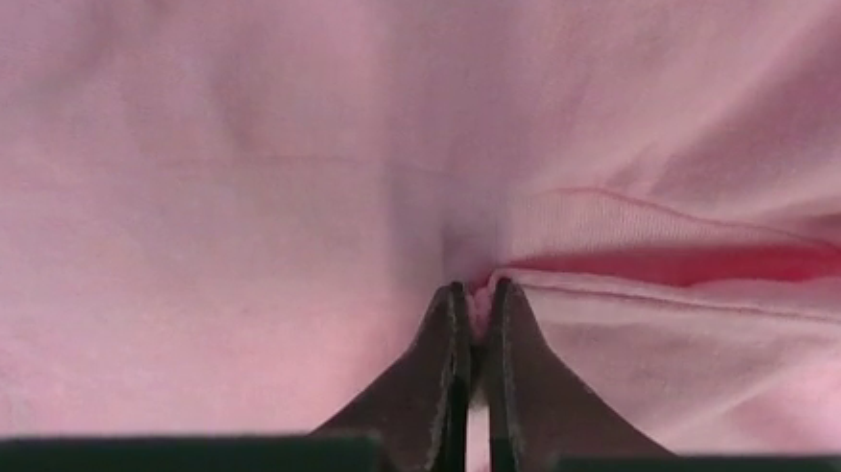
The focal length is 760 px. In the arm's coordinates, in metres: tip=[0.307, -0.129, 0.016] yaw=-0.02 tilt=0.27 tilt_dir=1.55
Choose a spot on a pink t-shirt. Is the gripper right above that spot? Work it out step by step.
Pink t-shirt: pixel (260, 45)
Where the gripper would land: (482, 289)
Gap right in the picture ~ -0.035 m
Gap up in the picture ~ 0.053 m
Picture right, in the arm's axes = (cos(yaw), sin(yaw)) = (cos(-0.02), sin(-0.02)) = (1.000, -0.020)
Picture up, in the arm's axes = (-sin(yaw), cos(yaw)) = (0.020, 1.000)
Move = gap right * picture right + gap up * picture up = -0.035 * (1.000, -0.020) + 0.053 * (0.020, 1.000) = (-0.034, 0.054) m
New position = tip + move = (0.307, -0.129) + (-0.034, 0.054) = (0.273, -0.075) m
Length of the move = sqrt((-0.034)**2 + 0.054**2) = 0.064 m
Lined up (within 0.02 m)? 0.064 >= 0.02, so no
